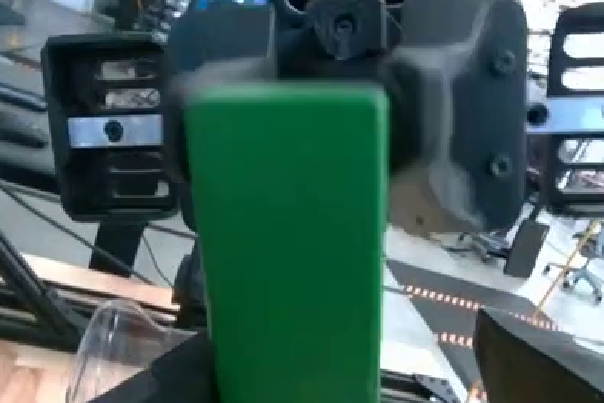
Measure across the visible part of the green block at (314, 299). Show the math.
Physical span ≈ 2.4 cm
Edges: (208, 299), (380, 299)
Span in the image = 380 - 208 = 172 px
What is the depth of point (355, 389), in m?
0.073
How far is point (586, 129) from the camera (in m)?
0.138
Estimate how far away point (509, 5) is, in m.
0.113
